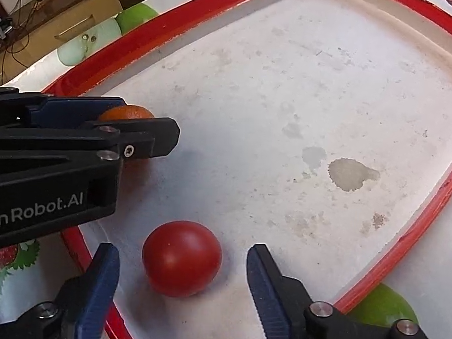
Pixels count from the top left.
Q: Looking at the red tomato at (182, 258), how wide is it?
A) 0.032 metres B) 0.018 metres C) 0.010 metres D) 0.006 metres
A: A
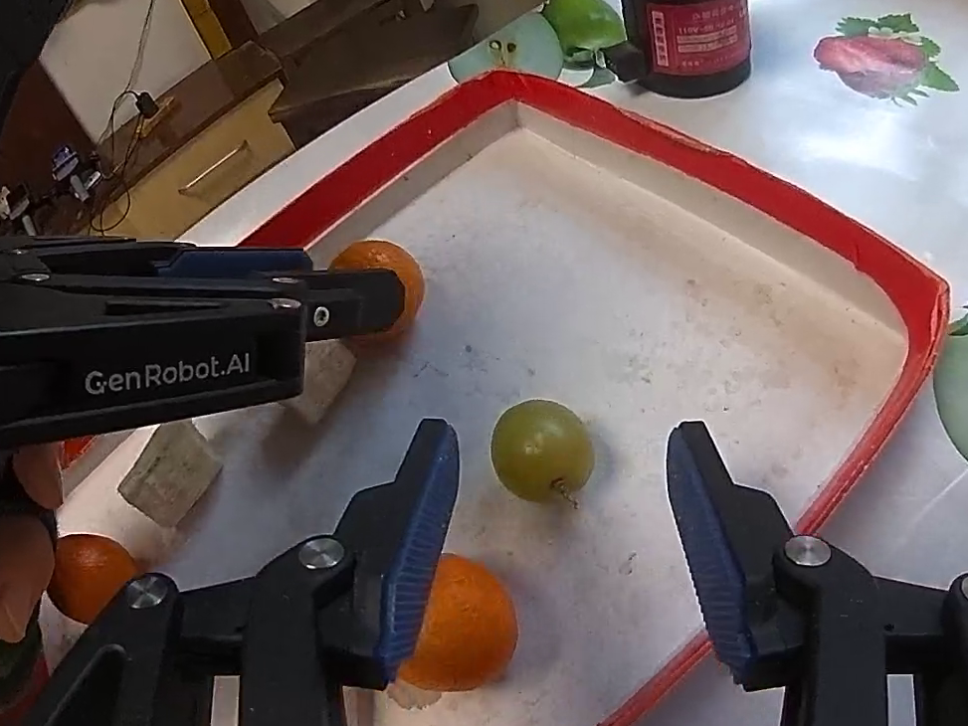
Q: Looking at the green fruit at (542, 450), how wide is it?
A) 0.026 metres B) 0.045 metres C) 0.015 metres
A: A
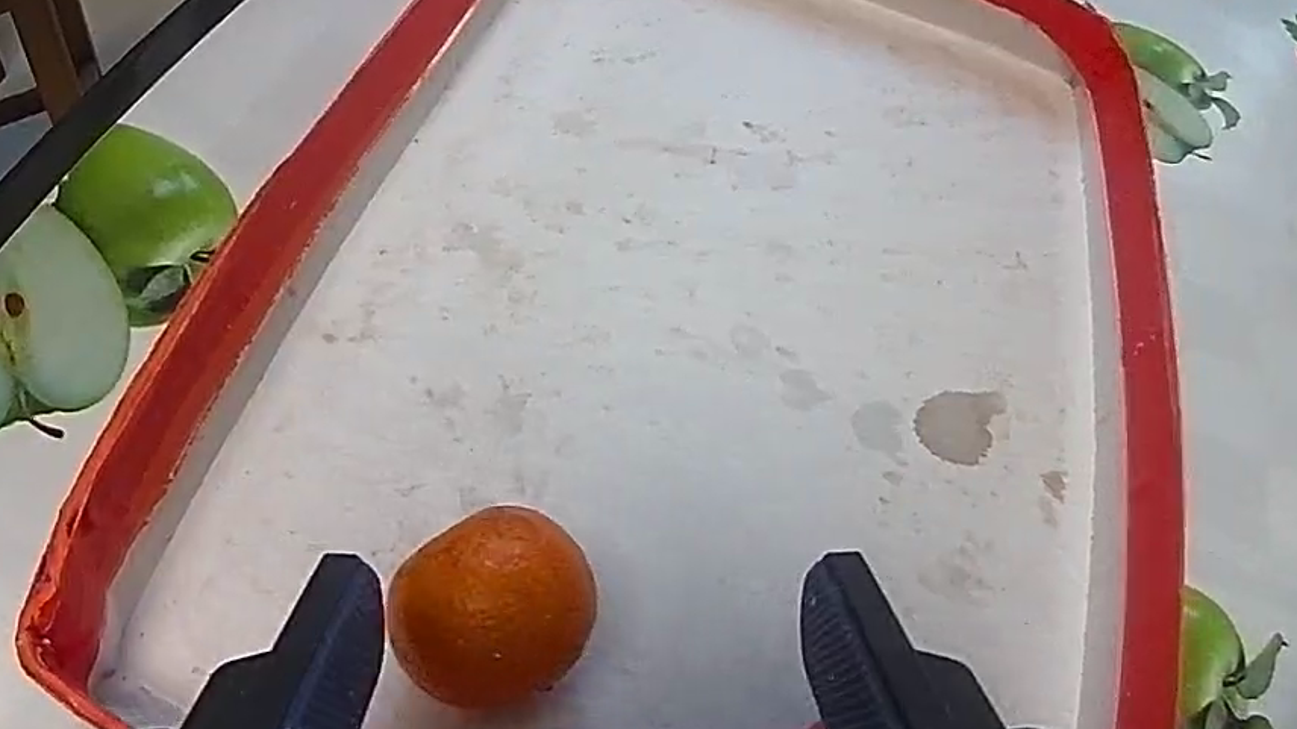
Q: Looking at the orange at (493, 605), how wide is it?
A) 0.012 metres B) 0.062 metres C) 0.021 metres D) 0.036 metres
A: D
